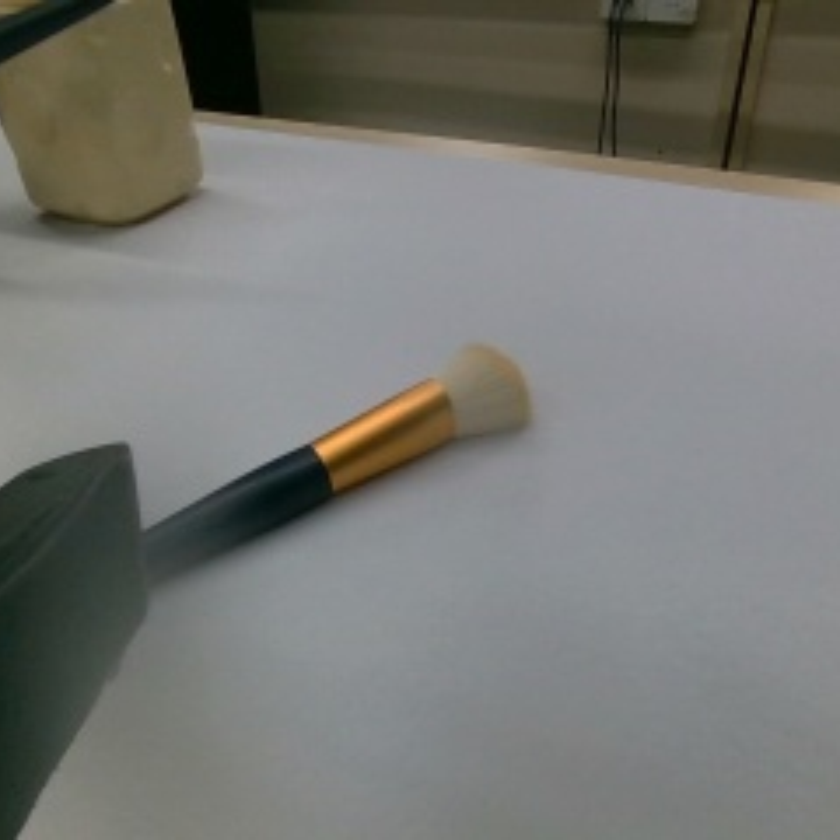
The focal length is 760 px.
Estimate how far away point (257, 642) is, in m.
0.190
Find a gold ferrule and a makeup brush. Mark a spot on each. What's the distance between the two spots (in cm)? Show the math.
Gold ferrule: at (400, 428), depth: about 23.6 cm
Makeup brush: at (463, 404), depth: about 24.5 cm
Gap across the image: about 2.1 cm
Depth gap = 24.5 - 23.6 = 0.9 cm
Distance = sqrt(gap across the image^2 + depth gap^2) = sqrt(2.1^2 + 0.9^2) = 2.3 cm
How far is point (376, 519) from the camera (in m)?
0.225
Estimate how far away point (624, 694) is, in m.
0.174
